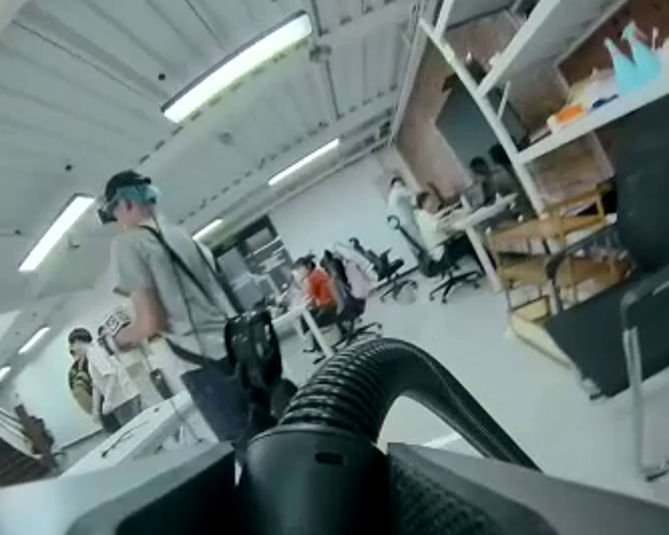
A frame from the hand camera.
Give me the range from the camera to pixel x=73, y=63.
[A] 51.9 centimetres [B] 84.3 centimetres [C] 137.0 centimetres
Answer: [C]
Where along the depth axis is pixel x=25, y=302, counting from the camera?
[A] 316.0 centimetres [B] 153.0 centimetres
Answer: [A]
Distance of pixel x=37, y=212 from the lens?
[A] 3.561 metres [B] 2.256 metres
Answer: [B]
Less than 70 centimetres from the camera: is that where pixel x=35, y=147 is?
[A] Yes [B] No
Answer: [B]
